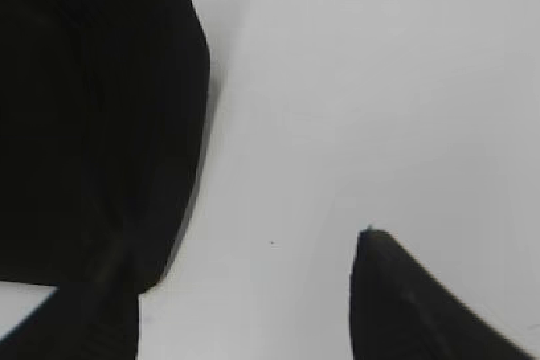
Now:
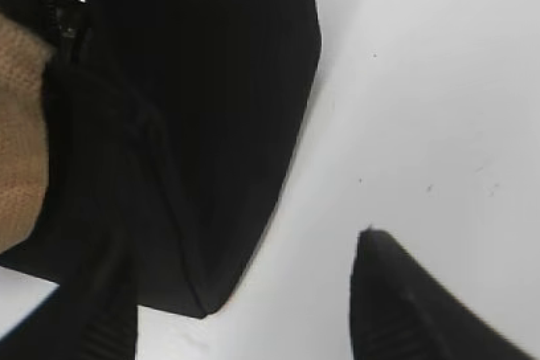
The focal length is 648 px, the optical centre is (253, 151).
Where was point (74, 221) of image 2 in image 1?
[6, 192]
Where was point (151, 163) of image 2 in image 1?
[54, 88]
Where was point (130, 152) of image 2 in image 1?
[36, 82]
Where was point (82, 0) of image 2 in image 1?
out of view
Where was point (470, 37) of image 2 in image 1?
[338, 39]
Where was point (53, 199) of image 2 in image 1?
out of view
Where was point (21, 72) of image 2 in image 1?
out of view
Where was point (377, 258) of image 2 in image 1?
on the gripper
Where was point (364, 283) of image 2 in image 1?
on the gripper
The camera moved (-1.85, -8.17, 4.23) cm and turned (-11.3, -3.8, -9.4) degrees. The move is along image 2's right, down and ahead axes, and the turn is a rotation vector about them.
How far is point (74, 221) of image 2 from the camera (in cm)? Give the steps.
Match in image 1: (6, 192)
Lens distortion: small
Without the rotation = (6, 192) rotated by (11.3, 3.8, 9.4) degrees = (58, 27)
Parallax in y = 27 - 221 = -194 px
Pixels from centre = 27 - 151 = -124 px
Depth = (focal length * move down - pixels from centre * move ahead) / parallax = (648 * (-8.17) - (-124) * 4.23) / (-194) = (-5294.16 - (-524.52)) / (-194) = -4769.64 / (-194) = 24.6 cm
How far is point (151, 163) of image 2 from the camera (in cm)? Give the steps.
Match in image 1: (54, 88)
Lens distortion: small
Without the rotation = (54, 88) rotated by (11.3, 3.8, 9.4) degrees = (116, -72)
Parallax in y = -72 - 163 = -235 px
Pixels from centre = -72 - 151 = -223 px
Depth = (focal length * move down - pixels from centre * move ahead) / parallax = (648 * (-8.17) - (-223) * 4.23) / (-235) = (-5294.16 - (-943.29)) / (-235) = -4350.87 / (-235) = 18.5 cm
